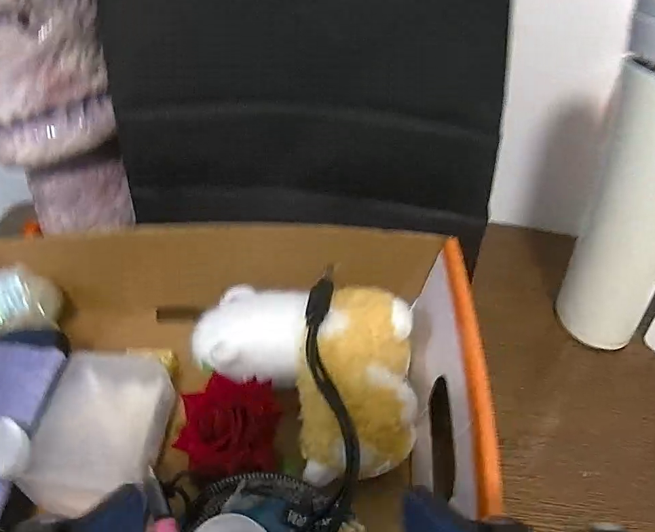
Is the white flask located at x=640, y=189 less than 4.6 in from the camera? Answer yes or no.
No
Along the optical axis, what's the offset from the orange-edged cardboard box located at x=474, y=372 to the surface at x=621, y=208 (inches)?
About 2.2 in further away.
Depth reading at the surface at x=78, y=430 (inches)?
Somewhere near 8.4 in.
